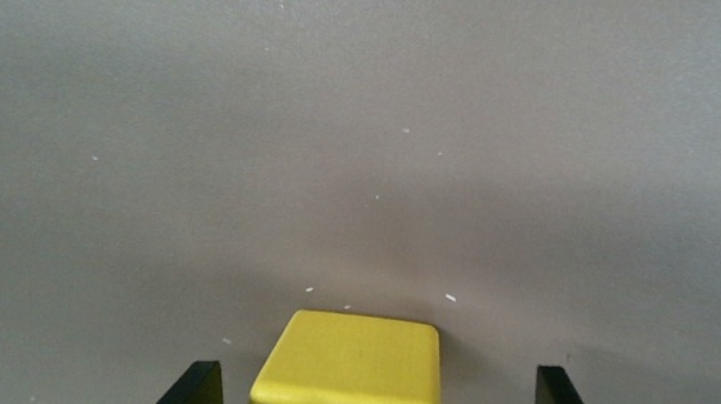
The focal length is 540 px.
Lateral offset, tool tip to the yellow block? Reply in plain English.
=> For the yellow block: 0.8 cm to the left.
